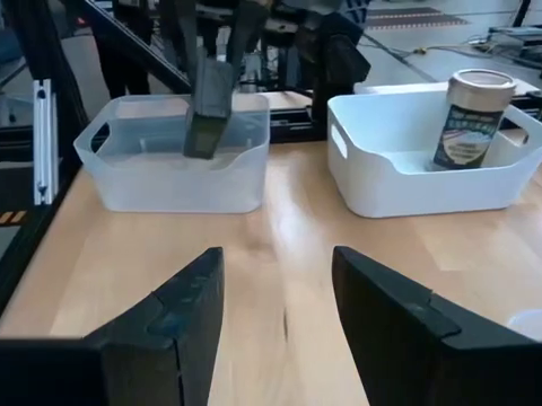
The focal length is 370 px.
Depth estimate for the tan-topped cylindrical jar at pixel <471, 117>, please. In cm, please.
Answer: Around 38.4 centimeters.
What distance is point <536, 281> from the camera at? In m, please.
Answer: Close to 0.327 meters.
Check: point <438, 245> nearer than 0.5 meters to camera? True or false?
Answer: true
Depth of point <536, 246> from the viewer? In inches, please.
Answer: It's 14.2 inches away.
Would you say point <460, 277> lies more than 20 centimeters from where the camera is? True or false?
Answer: true
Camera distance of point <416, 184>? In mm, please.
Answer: About 364 millimeters from the camera.
